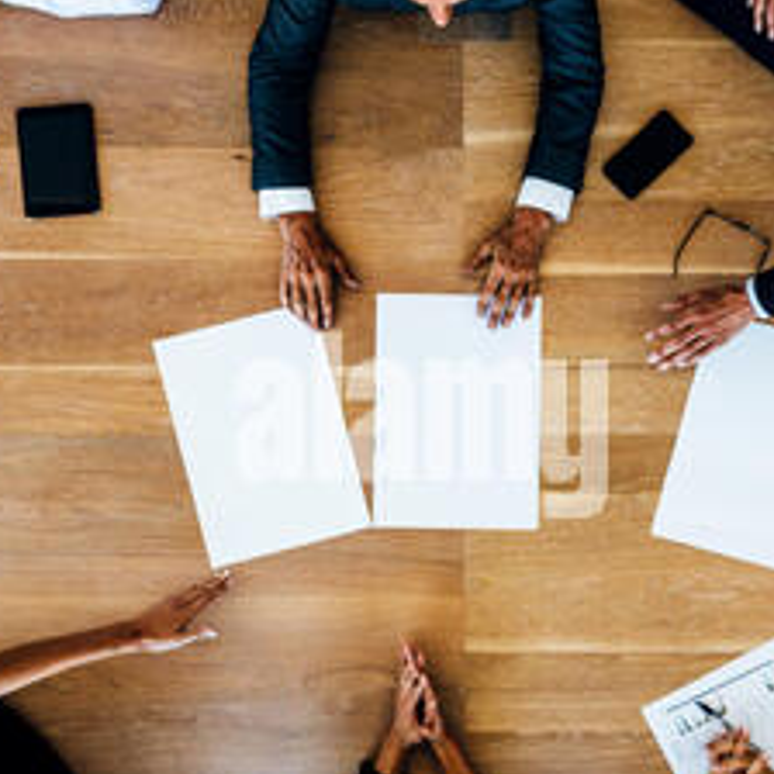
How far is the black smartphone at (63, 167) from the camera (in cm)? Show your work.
Edges: (59, 102), (59, 218)
Actual span across the line of sight: about 15.9 cm
Span in the image = 218 - 102 = 116 px
Focal length: about 910 px
Depth = focal length * actual span / span in the image = 910 * 15.9 / 116 = 124.7 cm
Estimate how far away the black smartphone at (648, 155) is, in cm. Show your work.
Edges: (613, 187), (682, 122)
Actual span across the line of sight: about 13.3 cm
Span in the image = sqrt((682 - 613)^2 + (187 - 122)^2) = 95 px
Depth = focal length * actual span / span in the image = 910 * 13.3 / 95 = 127.4 cm
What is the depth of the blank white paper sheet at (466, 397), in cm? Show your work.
Edges: (455, 294), (455, 529)
Actual span across the line of sight: about 32.8 cm
Span in the image = 529 - 294 = 235 px
Depth = focal length * actual span / span in the image = 910 * 32.8 / 235 = 127.0 cm
